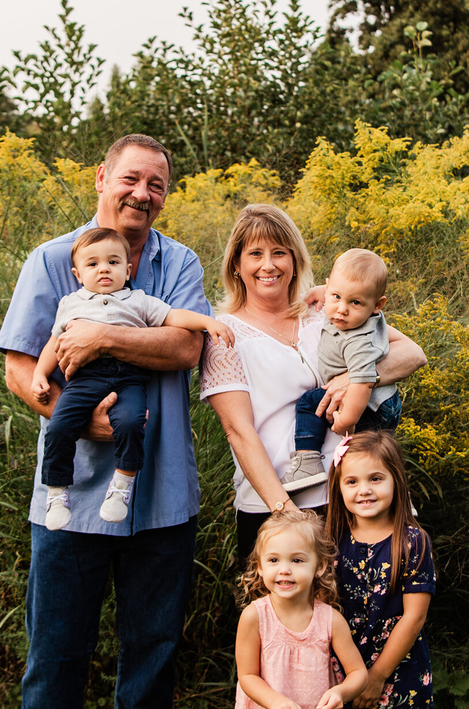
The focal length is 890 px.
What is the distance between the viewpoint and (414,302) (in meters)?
4.49

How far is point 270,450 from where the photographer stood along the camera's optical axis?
2616 millimetres

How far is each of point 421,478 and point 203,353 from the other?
67.2 inches

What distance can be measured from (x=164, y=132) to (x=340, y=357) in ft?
20.5

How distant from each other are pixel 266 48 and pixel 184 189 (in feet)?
5.79

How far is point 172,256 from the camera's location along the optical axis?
2.84 meters

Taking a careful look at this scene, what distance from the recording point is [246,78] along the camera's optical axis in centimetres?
822

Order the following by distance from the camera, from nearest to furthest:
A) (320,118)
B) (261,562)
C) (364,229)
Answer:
(261,562) < (364,229) < (320,118)

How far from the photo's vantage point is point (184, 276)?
9.21 ft

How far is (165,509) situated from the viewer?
2661mm

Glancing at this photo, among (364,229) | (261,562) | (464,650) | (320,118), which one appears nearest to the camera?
(261,562)

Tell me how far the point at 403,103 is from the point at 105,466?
708 cm

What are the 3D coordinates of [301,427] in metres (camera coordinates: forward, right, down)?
(2.58, 0.19, 0.21)

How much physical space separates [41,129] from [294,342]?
5.62 metres

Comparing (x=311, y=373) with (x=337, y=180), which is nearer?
(x=311, y=373)

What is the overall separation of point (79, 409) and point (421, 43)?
314 inches

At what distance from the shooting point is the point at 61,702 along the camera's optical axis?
2.64 metres

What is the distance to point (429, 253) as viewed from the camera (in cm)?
540

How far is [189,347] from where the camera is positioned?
8.53 feet

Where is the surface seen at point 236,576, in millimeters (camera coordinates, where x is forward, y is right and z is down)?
(3597, 7, 906)

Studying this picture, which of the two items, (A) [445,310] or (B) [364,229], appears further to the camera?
(B) [364,229]

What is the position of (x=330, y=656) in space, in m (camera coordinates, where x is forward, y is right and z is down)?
(2.28, 0.25, 0.78)

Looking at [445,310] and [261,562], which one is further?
[445,310]
